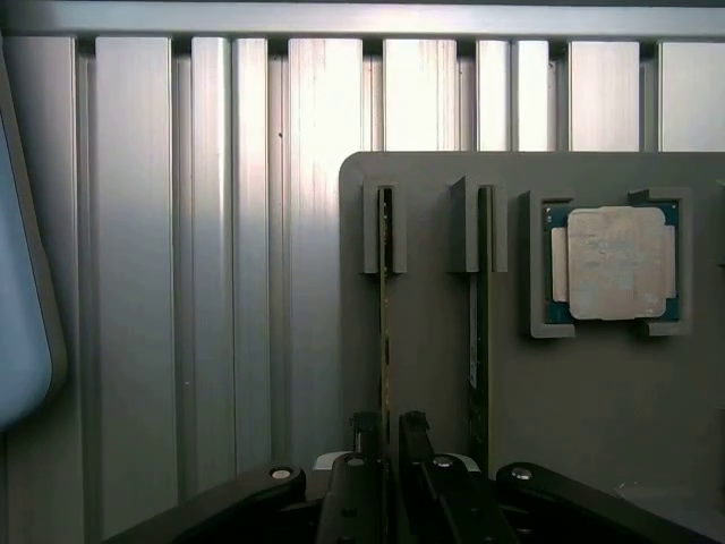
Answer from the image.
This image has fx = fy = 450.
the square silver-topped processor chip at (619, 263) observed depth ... 0.170 metres
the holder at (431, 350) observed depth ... 0.182 metres
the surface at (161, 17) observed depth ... 0.184 metres
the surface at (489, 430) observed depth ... 0.163 metres
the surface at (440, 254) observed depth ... 0.182 metres
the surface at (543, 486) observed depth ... 0.091 metres
